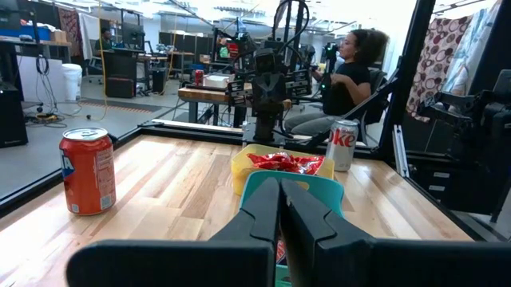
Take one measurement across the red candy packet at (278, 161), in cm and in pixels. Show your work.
Actual span ≈ 14.4 cm
Endpoints: (249, 158), (319, 166)
Span in the image = √((319 - 249)² + (166 - 158)²) = 70 px
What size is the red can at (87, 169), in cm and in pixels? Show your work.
Actual span ≈ 13.0 cm
Endpoints: (83, 128), (93, 214)
Span in the image = √((93 - 83)² + (214 - 128)²) = 87 px
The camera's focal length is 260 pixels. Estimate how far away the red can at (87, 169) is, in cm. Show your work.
Distance = focal length × actual span / span in the image = 260 × 13.0 / 87 = 38.9 cm
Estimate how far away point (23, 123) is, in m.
2.706
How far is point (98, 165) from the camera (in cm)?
37.3
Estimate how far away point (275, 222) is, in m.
0.068
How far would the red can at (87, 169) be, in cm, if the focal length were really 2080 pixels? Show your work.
Distance = focal length × actual span / span in the image = 2080 × 13.0 / 87 = 310.8 cm
